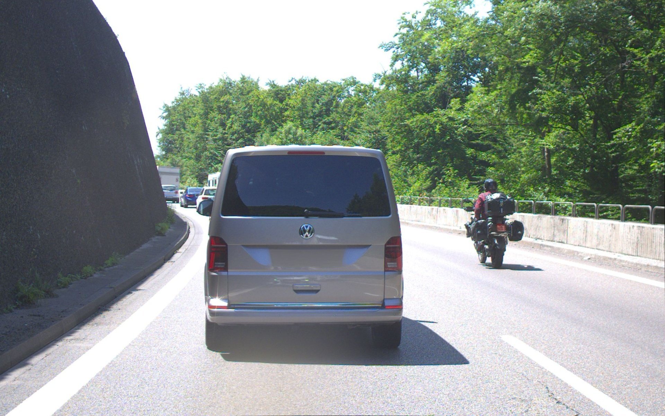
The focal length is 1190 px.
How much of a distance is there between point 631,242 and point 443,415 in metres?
19.9

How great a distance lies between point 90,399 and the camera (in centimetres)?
870

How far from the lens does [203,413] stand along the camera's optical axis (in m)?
8.28

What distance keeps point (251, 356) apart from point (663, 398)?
3815 millimetres

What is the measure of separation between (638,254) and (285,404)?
19600mm

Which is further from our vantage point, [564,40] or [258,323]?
[564,40]

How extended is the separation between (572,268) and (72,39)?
11007 mm

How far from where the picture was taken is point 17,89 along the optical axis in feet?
53.9

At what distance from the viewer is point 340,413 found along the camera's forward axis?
8196 millimetres

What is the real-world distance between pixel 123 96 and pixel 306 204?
21695 millimetres

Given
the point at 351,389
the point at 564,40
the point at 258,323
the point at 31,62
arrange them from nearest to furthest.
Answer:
the point at 351,389 < the point at 258,323 < the point at 31,62 < the point at 564,40

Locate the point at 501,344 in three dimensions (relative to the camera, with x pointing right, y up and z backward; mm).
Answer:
(1751, -1434, -12167)

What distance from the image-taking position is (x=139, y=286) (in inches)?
721

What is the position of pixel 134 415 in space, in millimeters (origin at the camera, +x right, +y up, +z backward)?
(-1343, -1441, -8143)

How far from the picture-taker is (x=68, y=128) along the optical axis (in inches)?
779

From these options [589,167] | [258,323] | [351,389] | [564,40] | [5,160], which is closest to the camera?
[351,389]

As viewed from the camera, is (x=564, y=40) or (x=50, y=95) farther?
(x=564, y=40)

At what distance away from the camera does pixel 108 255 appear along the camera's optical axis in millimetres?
20352

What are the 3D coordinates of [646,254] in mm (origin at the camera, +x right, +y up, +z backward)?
(6952, -1099, -26107)

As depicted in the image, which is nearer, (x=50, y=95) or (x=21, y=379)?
(x=21, y=379)

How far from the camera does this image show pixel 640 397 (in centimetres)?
910

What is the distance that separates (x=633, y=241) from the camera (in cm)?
2711

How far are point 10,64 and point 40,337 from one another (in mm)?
6163
